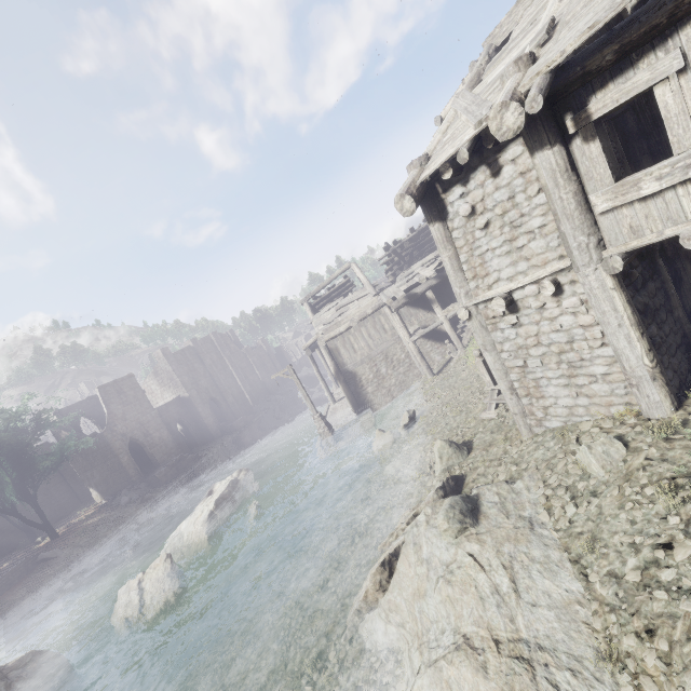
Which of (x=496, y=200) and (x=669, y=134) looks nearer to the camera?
(x=669, y=134)

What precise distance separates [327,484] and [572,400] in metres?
11.8

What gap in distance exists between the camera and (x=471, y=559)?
19.4 feet

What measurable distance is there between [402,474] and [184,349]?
39703mm

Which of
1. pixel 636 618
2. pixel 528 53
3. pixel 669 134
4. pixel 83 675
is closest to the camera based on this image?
pixel 636 618

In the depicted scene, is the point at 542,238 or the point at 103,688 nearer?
the point at 542,238

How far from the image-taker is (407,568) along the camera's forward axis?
6824mm

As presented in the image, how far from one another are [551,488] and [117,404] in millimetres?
37973

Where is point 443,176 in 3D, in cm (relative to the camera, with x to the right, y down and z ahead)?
(197, -341, 697)

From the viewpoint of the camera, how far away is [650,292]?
21.1ft

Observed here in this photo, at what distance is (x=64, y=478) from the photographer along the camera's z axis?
39406 mm

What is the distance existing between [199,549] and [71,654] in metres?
5.78

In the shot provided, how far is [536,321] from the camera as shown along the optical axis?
7078mm

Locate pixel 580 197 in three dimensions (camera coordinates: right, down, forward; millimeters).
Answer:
(3818, -2414, 5617)

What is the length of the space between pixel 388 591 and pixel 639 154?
58.0ft

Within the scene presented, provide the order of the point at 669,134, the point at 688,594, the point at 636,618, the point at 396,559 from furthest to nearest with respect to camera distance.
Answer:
the point at 396,559
the point at 669,134
the point at 636,618
the point at 688,594

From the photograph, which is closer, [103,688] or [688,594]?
[688,594]

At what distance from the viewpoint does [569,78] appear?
5113mm

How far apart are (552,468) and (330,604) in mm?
6326

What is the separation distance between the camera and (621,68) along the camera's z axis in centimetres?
477

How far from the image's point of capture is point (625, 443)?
5902 mm

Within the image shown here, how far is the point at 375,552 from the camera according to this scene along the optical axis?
9312 mm

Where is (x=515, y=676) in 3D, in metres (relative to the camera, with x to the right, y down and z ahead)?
(2.05, 3.98, 4.16)
